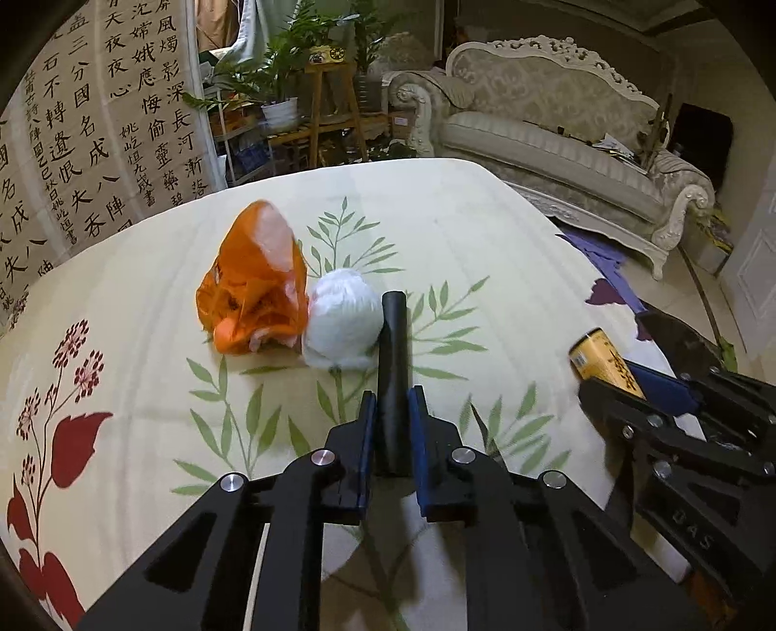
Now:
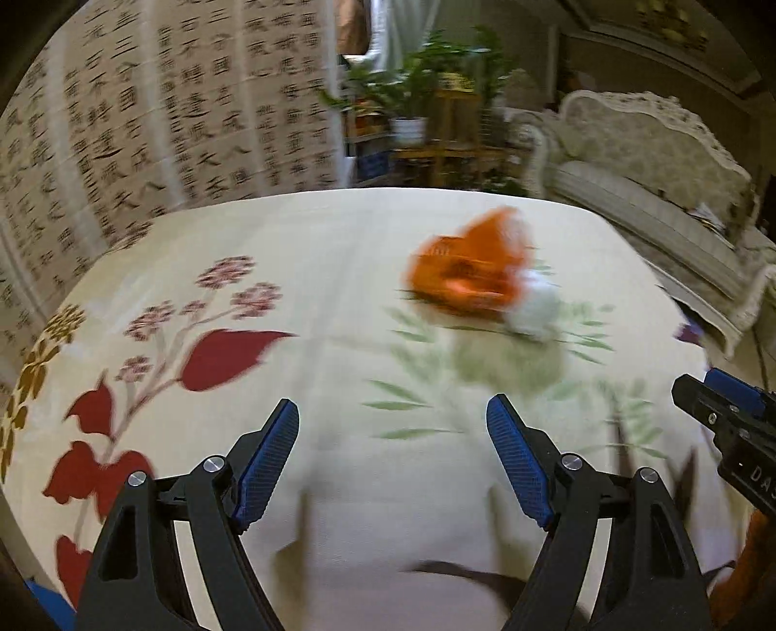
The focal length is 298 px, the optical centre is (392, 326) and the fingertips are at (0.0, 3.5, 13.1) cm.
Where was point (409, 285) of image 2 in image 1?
[204, 325]
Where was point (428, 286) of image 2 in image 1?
[215, 325]
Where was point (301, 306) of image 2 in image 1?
[119, 375]
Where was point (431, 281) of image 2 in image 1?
[215, 319]
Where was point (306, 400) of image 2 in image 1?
[126, 492]
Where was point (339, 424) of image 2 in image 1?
[154, 519]
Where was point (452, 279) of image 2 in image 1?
[226, 313]
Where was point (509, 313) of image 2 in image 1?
[304, 343]
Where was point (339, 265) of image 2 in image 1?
[154, 311]
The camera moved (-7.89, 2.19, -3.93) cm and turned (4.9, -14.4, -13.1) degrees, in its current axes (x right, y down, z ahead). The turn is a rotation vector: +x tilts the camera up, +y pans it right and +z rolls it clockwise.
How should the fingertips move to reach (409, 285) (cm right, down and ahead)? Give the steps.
In image 1: (204, 325)
Lens distortion: too large to triangulate
Estimated depth: about 20.6 cm
Right of the camera = (x - centre x) * depth / focal length = (409 - 392) * 20.6 / 298 = 1.2 cm
Down from the camera = (y - centre y) * depth / focal length = (285 - 326) * 20.6 / 298 = -2.8 cm
From the fingertips = (right, down, depth) - fingertips = (1.2, -2.8, 20.6) - (0.0, 3.5, 13.1) = (1.2, -6.3, 7.5) cm
Is that point where the fingertips would close? no
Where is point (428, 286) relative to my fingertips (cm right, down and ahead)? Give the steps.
In image 1: (215, 325)
Lens distortion: too large to triangulate
Estimated depth: about 19.2 cm
Right of the camera = (x - centre x) * depth / focal length = (428 - 392) * 19.2 / 298 = 2.3 cm
Down from the camera = (y - centre y) * depth / focal length = (286 - 326) * 19.2 / 298 = -2.6 cm
From the fingertips = (right, down, depth) - fingertips = (2.3, -2.6, 19.2) - (0.0, 3.5, 13.1) = (2.3, -6.1, 6.1) cm
Is that point where the fingertips would close? no
